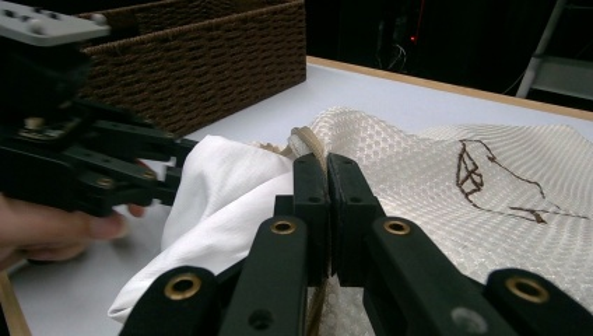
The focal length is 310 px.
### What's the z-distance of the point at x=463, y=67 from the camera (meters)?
1.481

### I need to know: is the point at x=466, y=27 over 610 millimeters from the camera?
yes

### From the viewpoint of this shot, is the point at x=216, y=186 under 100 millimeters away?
no

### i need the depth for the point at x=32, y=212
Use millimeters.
164

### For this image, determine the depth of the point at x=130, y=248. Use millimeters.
240

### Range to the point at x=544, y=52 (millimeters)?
1298

